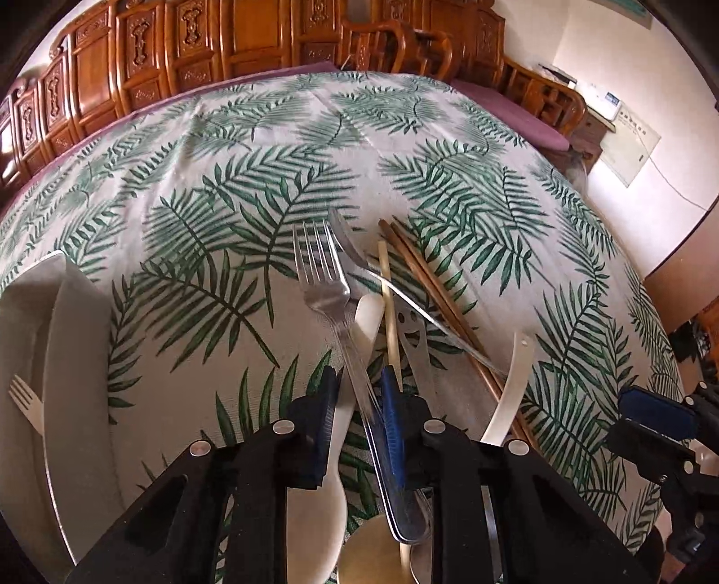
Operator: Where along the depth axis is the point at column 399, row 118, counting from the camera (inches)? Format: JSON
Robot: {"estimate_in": 11.3}
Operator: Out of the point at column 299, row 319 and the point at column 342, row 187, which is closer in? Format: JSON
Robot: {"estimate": "point at column 299, row 319"}
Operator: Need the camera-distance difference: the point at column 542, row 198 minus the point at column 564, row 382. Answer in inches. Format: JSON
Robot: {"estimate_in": 4.0}
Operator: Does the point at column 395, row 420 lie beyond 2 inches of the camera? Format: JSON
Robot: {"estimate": true}
